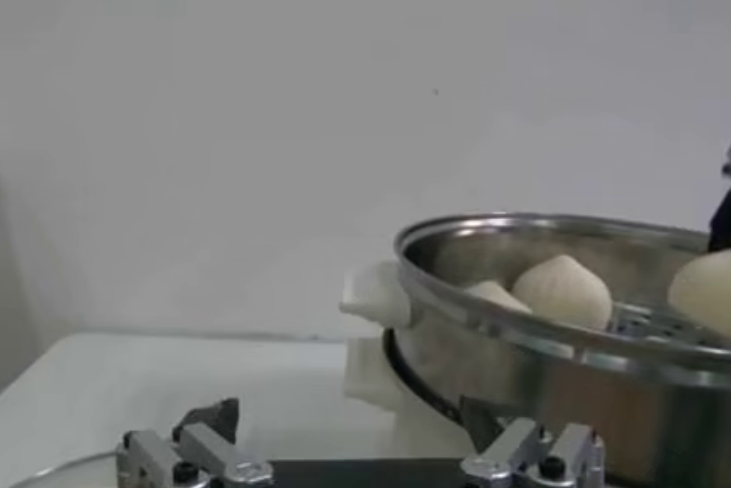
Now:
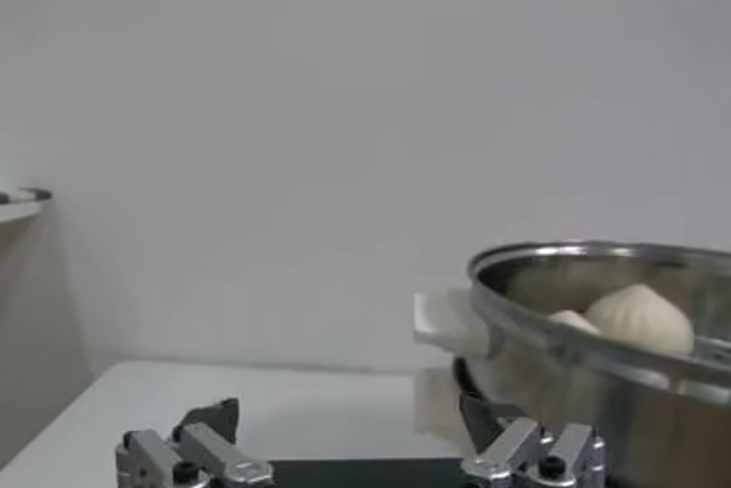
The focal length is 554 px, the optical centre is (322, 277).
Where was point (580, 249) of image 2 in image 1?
[505, 221]
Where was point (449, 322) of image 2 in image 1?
[375, 294]
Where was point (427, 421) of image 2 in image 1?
[356, 387]
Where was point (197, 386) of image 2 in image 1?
[147, 357]
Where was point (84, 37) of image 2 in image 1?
[19, 0]
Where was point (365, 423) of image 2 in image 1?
[311, 390]
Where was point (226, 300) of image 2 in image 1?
[174, 271]
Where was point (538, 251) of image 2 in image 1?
[465, 223]
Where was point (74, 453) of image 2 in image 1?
[20, 426]
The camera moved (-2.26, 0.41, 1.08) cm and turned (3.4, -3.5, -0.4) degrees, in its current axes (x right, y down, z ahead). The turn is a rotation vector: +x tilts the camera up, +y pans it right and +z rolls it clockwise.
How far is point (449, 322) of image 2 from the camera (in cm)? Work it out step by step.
Same point in image 1: (375, 294)
Lens distortion: small
Corrected for the turn = (375, 294) rotated by (-3.4, 3.5, 0.4) degrees = (409, 328)
Disparity in x = 409 - 449 = -40 px
Pixels from centre = 409 - 322 = 87 px
Depth = (focal length × move right - pixels from centre × move ahead) / disparity = (554 × (-2.26) - 87 × 1.08) / (-40) = (-1252.04 - 93.96) / (-40) = -1346 / (-40) = 33.6 cm
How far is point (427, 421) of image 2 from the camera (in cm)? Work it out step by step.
Same point in image 1: (356, 387)
Lens distortion: small
Corrected for the turn = (356, 387) rotated by (-3.4, 3.5, 0.4) degrees = (390, 423)
Disparity in x = 390 - 427 = -37 px
Pixels from centre = 390 - 322 = 68 px
Depth = (focal length × move right - pixels from centre × move ahead) / disparity = (554 × (-2.26) - 68 × 1.08) / (-37) = (-1252.04 - 73.44) / (-37) = -1325.48 / (-37) = 35.8 cm
